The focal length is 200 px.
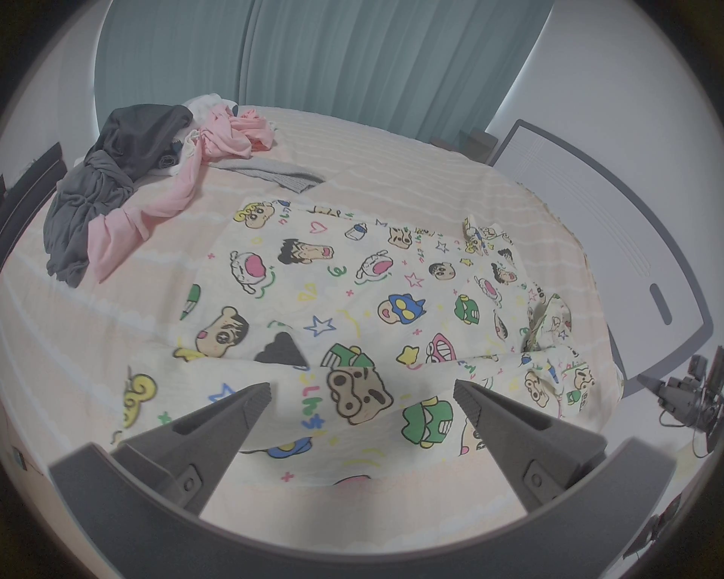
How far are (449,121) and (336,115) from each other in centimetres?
84.0

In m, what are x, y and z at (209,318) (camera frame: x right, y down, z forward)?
(-0.129, 0.025, 0.140)

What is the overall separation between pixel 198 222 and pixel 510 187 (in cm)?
91.4

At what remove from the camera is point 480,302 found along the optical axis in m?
0.259

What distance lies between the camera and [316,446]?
0.343ft

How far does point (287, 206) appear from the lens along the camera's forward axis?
246mm

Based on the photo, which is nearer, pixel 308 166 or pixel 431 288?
pixel 431 288

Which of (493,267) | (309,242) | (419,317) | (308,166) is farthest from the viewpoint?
(308,166)

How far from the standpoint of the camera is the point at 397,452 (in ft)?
0.389

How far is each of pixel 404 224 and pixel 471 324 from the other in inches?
7.31

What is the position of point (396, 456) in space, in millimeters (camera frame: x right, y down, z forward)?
(26, 125, 117)

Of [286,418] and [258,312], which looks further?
[258,312]

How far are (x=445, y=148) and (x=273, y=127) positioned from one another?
4.043 ft

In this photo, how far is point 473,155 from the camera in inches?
42.98

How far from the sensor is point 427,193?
1.443 ft

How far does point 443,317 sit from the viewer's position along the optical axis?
201mm

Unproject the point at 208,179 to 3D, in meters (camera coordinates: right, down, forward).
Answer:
(-0.266, -0.193, 0.259)

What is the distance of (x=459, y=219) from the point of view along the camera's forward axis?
0.401 metres

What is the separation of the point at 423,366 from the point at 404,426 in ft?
0.167

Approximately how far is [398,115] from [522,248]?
1.249 meters

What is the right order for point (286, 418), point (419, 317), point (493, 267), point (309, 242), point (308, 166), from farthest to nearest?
point (308, 166) → point (493, 267) → point (309, 242) → point (419, 317) → point (286, 418)

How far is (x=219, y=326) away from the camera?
13.9 cm

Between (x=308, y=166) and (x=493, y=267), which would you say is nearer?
(x=493, y=267)
